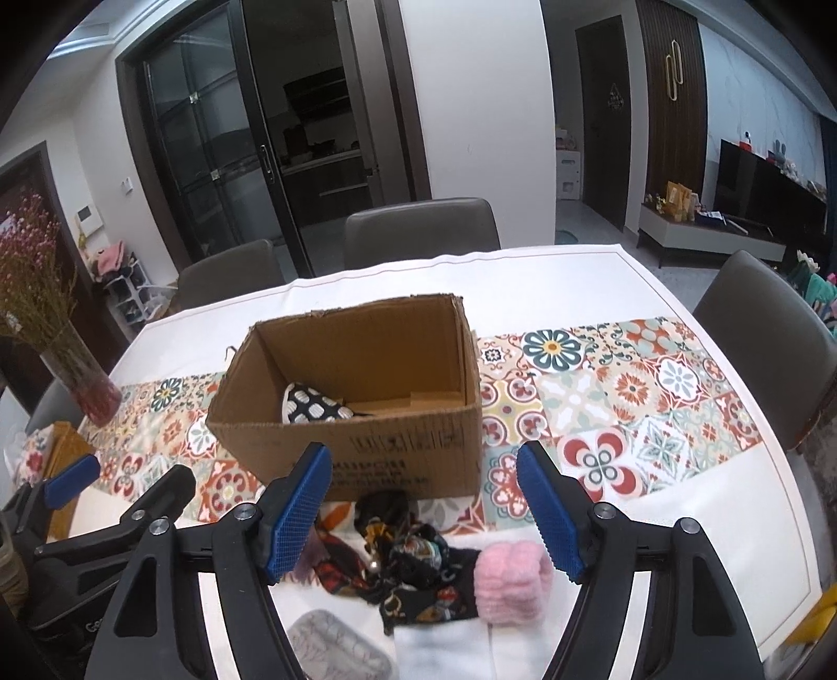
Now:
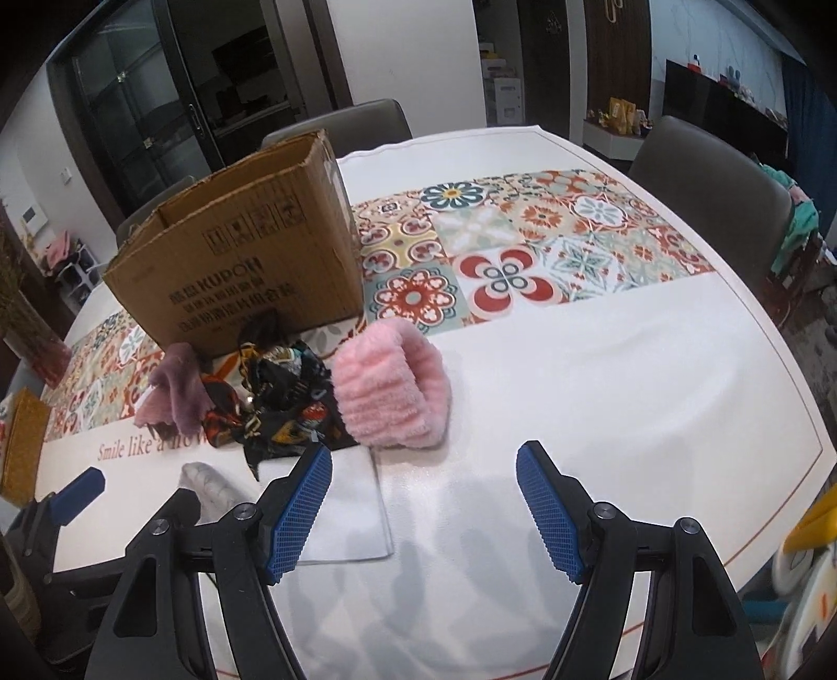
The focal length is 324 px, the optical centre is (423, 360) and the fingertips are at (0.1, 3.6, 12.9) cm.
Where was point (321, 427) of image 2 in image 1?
[453, 606]
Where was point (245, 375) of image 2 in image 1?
[371, 543]
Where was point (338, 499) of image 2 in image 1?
[459, 654]
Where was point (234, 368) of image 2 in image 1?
[346, 519]
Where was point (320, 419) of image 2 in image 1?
[452, 600]
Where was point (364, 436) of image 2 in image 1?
[492, 619]
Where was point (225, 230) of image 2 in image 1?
[377, 440]
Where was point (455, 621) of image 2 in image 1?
out of view
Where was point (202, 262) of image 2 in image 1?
[341, 453]
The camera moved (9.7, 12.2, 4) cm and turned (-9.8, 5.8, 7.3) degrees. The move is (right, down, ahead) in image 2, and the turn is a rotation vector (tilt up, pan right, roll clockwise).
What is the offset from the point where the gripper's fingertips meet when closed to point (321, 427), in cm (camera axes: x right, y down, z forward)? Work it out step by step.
Same point in image 1: (453, 606)
Lens distortion: too large to triangulate
Depth ≈ 21.2 cm
Right of the camera ≈ -7.0 cm
Down from the camera ≈ 4.6 cm
From the fingertips = (right, down, depth) - fingertips = (-7.0, 4.6, 21.2) - (0.1, 3.6, 12.9) = (-7.1, 1.0, 8.3) cm
Is that point where the fingertips would close? no
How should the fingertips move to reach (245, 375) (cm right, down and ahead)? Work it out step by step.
Same point in image 1: (371, 543)
Lens distortion: too large to triangulate
Depth ≈ 24.9 cm
Right of the camera ≈ -15.4 cm
Down from the camera ≈ 1.3 cm
From the fingertips = (right, down, depth) - fingertips = (-15.4, 1.3, 24.9) - (0.1, 3.6, 12.9) = (-15.5, -2.3, 12.0) cm
Is that point where the fingertips would close? no
